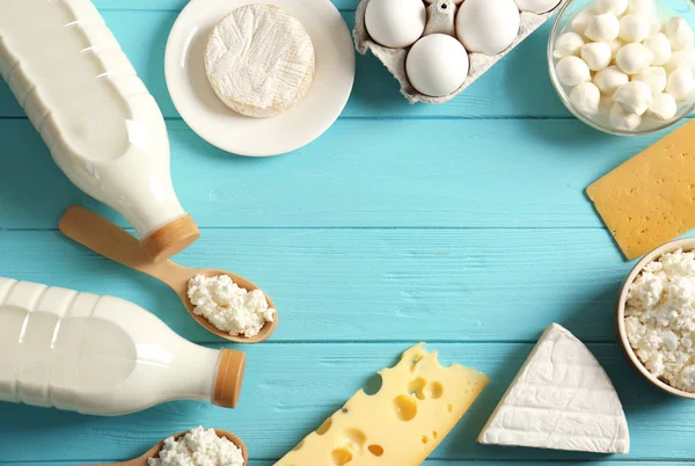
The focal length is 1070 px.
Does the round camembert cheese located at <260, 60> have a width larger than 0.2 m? No
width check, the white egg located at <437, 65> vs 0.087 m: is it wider No
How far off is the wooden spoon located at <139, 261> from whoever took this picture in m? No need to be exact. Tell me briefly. The depth of the wooden spoon located at <139, 261> is 0.77 m.
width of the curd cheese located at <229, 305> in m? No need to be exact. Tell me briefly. The curd cheese located at <229, 305> is approximately 0.03 m in width.
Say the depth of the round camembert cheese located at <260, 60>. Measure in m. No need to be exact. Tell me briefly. Measured from the camera, the round camembert cheese located at <260, 60> is 0.78 m away.
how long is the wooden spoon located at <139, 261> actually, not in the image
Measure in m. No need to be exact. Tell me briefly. The overall length of the wooden spoon located at <139, 261> works out to 0.17 m.
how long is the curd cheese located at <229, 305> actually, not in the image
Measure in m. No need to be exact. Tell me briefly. Physically, the curd cheese located at <229, 305> is about 0.06 m in length.
